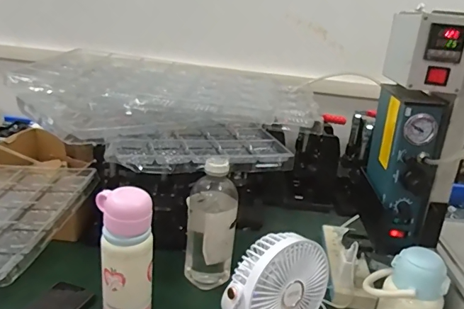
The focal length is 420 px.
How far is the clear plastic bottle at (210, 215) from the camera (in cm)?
73.2
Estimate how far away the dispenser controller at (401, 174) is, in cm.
68.7
